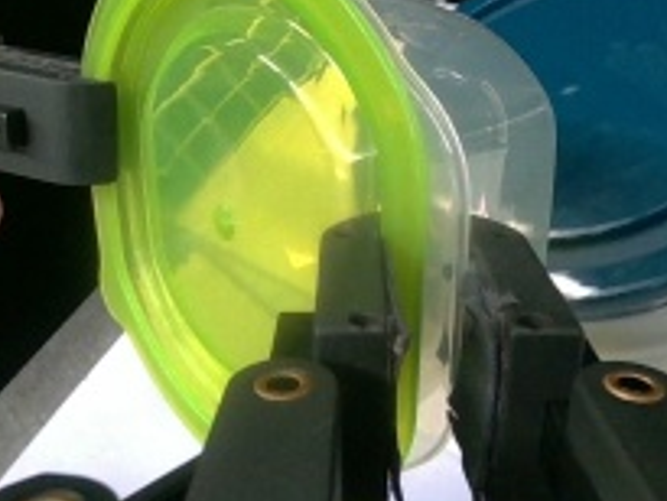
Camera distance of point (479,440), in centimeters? 8.0
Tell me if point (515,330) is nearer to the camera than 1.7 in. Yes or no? No
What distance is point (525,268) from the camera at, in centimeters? 8.9
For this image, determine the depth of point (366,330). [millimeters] 74
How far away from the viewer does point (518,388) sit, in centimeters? 7.4
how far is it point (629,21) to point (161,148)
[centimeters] 16.0
